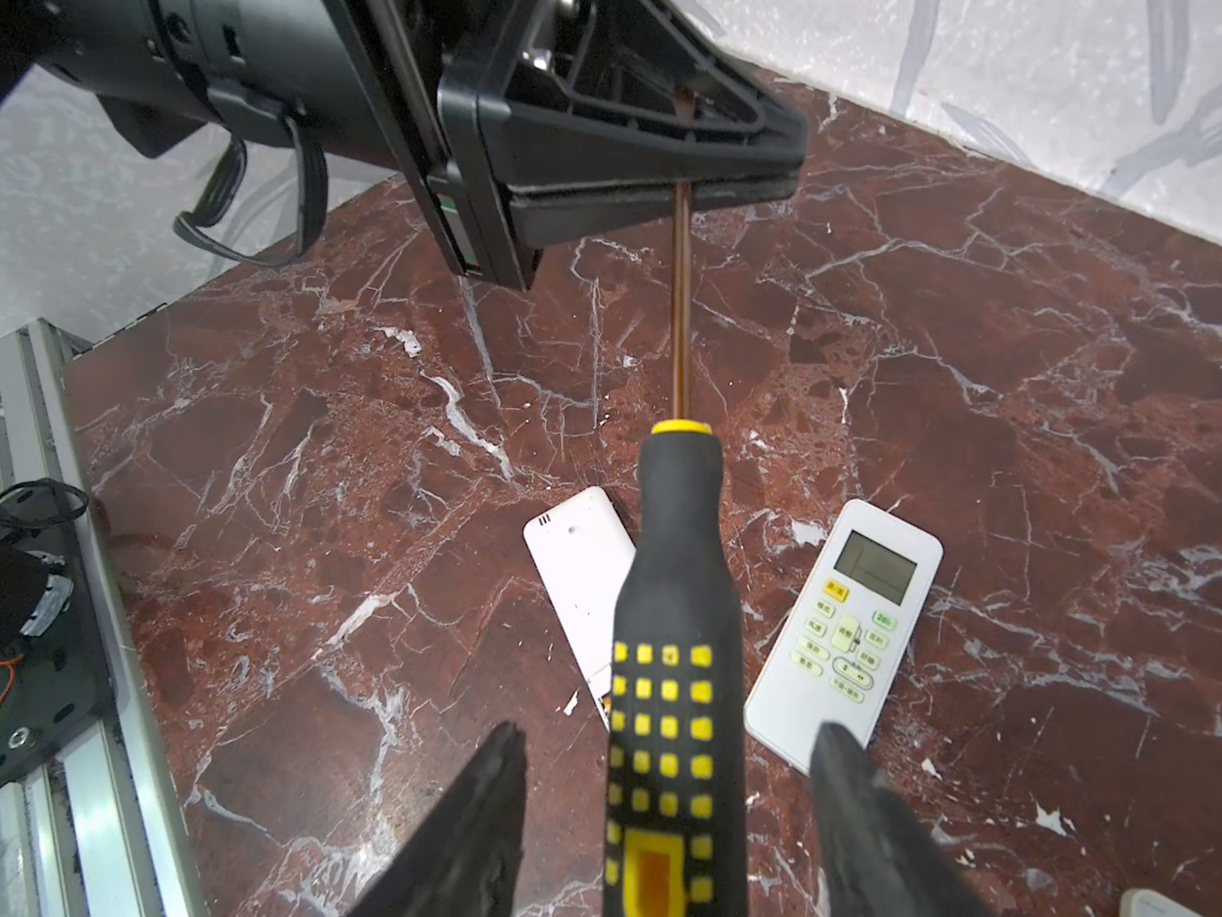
If the two vertical halves of the frame changed places, would the white remote control at [830, 668] be found to the left of the centre line? Answer in JSON.
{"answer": "yes"}
If the camera were focused on the screwdriver at [679, 746], would switching to the white remote control at [830, 668] mean focusing farther away? Answer in JSON.
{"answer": "yes"}
